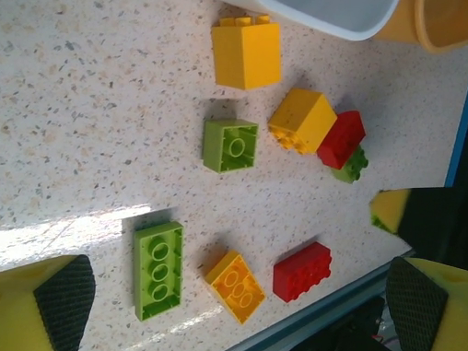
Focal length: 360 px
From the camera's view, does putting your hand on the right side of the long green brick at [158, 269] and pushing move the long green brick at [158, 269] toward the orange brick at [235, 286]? no
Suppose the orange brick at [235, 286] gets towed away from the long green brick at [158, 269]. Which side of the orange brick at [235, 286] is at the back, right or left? left
